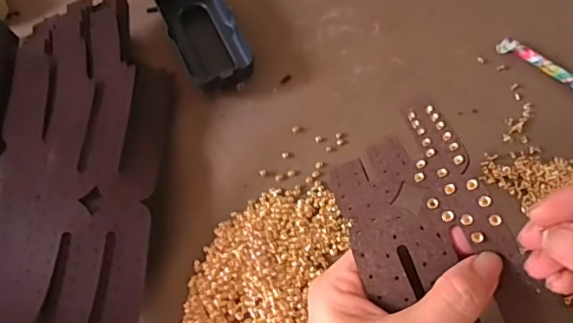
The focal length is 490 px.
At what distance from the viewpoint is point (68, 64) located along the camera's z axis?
36.9 cm

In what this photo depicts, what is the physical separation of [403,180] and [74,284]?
19.3 centimetres

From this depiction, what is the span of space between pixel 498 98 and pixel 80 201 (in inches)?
12.06

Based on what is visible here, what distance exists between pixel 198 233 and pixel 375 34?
221 mm

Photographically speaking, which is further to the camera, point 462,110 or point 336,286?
point 462,110

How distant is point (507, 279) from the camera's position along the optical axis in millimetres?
217

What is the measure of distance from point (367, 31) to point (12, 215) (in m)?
0.29

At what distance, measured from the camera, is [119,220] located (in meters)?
0.31

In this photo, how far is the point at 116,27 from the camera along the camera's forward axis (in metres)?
0.39

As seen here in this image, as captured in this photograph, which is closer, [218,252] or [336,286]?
[336,286]

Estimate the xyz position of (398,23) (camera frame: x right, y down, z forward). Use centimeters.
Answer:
(9.8, -12.0, 42.0)

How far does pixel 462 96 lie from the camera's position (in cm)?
37.6

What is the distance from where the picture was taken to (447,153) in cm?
23.4

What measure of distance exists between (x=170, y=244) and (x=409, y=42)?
0.25 meters

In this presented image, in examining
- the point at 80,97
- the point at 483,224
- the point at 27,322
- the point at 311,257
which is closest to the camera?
the point at 483,224

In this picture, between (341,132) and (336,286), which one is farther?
(341,132)

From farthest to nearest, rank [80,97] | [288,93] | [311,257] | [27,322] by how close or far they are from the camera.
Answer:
[288,93] → [80,97] → [311,257] → [27,322]

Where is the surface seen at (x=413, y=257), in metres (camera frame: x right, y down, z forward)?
(0.058, 0.043, 0.220)

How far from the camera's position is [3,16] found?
434 mm

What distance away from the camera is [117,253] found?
30.2 cm

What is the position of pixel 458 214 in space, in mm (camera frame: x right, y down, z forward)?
(78, 24, 218)

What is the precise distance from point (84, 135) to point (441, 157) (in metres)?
0.23

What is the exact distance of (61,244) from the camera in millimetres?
302
